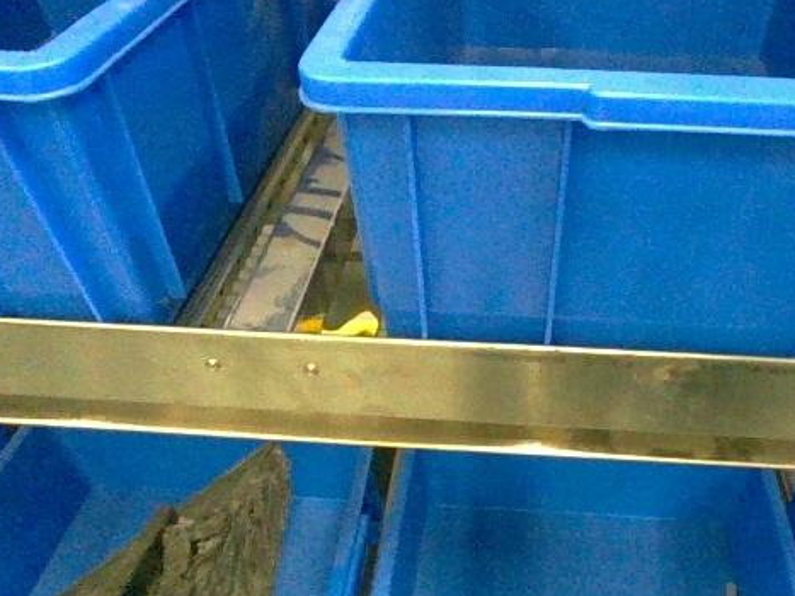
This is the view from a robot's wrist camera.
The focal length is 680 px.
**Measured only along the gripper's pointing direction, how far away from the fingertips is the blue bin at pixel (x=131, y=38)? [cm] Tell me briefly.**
Roughly 26.8 centimetres ahead of the tips.

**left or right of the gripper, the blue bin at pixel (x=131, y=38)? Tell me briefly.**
Left.

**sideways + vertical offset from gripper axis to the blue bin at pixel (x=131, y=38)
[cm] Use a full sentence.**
It's 18.4 centimetres to the left and 2.6 centimetres up in the gripper's frame.

